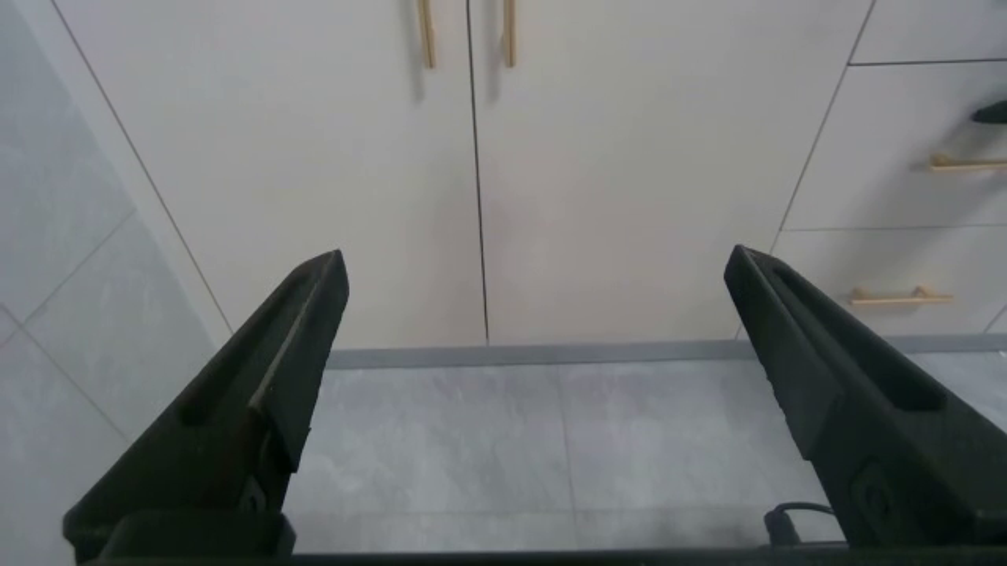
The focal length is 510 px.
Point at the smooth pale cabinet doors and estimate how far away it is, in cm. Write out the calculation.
Location: (631, 158)
Opposite edges: (480, 172), (800, 172)
Size in pixels = 800 - 480 = 320 px
Real size ≈ 40.3 cm
Distance = focal length × real size / size in pixels = 510 × 40.3 / 320 = 64.2 cm
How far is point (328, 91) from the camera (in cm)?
54.0
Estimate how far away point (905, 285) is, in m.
0.811
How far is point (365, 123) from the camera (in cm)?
56.7
